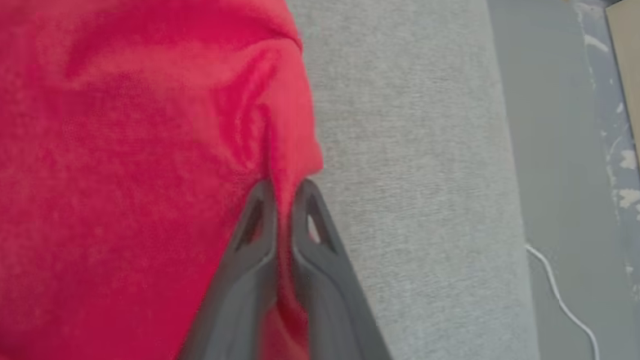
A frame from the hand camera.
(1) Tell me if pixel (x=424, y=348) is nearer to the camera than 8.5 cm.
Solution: No.
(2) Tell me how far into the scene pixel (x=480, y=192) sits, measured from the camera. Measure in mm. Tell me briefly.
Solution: Pixel (x=480, y=192) sits 220 mm from the camera.
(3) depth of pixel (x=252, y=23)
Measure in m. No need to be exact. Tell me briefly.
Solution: In this image, the depth of pixel (x=252, y=23) is roughly 0.14 m.
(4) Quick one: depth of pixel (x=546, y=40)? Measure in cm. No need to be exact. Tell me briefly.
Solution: The camera sees pixel (x=546, y=40) at a depth of 79 cm.
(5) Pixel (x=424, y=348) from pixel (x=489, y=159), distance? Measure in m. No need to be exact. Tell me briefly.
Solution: A straight line from pixel (x=424, y=348) to pixel (x=489, y=159) would be 0.11 m long.
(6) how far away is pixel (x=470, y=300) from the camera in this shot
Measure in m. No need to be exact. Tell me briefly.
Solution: Pixel (x=470, y=300) appears at a camera distance of 0.21 m.
